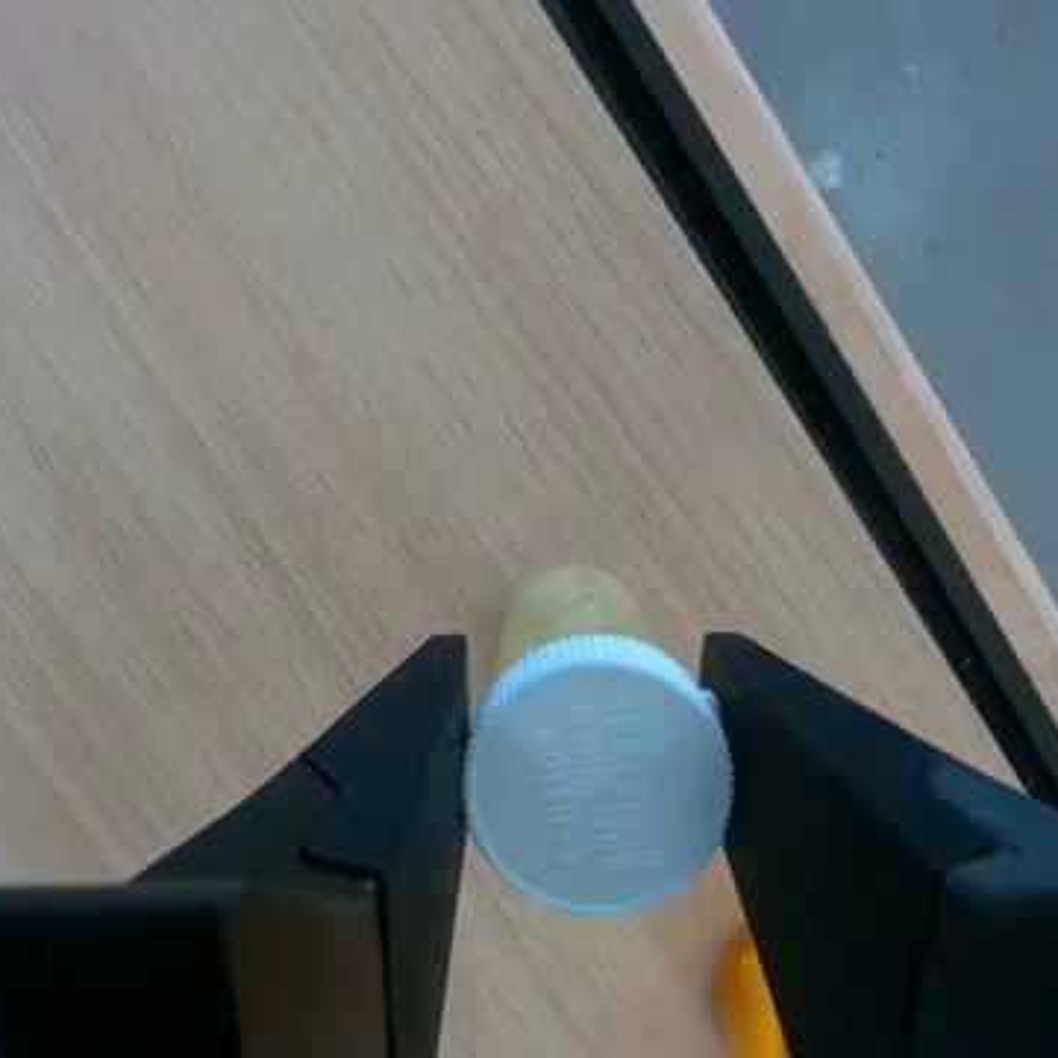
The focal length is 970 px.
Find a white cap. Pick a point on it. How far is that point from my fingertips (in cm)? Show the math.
Where the fingertips would meet: at (610, 689), depth ≈ 10.9 cm
White cap: at (598, 759), depth ≈ 9.1 cm
Ahead = object depth - fingertip depth = 9.1 - 10.9 = -1.8 cm
Right of the fingertips ≈ -0.3 cm
Down from the fingertips ≈ 0.4 cm
Distance = √(ahead² + right² + down²) = √((-1.8)² + (-0.3)² + 0.4²) = 1.9 cm
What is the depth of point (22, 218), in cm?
14.2
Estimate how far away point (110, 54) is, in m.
0.141
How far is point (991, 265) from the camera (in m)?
1.056
